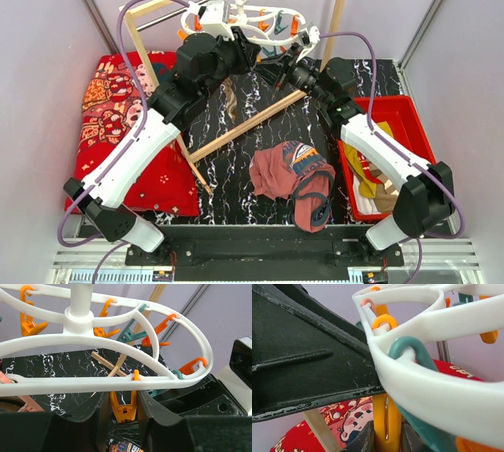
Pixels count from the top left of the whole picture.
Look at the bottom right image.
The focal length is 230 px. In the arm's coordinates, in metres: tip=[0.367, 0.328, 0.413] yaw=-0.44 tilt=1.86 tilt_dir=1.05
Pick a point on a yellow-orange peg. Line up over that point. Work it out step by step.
Yellow-orange peg: pixel (388, 426)
Going straight down, the gripper lands at: (389, 428)
Gap right in the image ≈ 0.005 m
Gap up in the image ≈ -0.017 m
Image right, in the arm's axes = (cos(yaw), sin(yaw)) = (cos(-0.44), sin(-0.44)) = (0.905, -0.426)
Image up, in the arm's axes = (-sin(yaw), cos(yaw)) = (0.426, 0.905)
Move = gap right × image right + gap up × image up = 0.005 × (0.905, -0.426) + (-0.017) × (0.426, 0.905) = (-0.003, -0.018) m
New position = tip + move = (0.367, 0.328) + (-0.003, -0.018) = (0.364, 0.310) m
Length of the move = √((-0.003)² + (-0.018)²) = 0.018 m
Lined up already (within 0.02 m)? 0.018 < 0.02, so yes
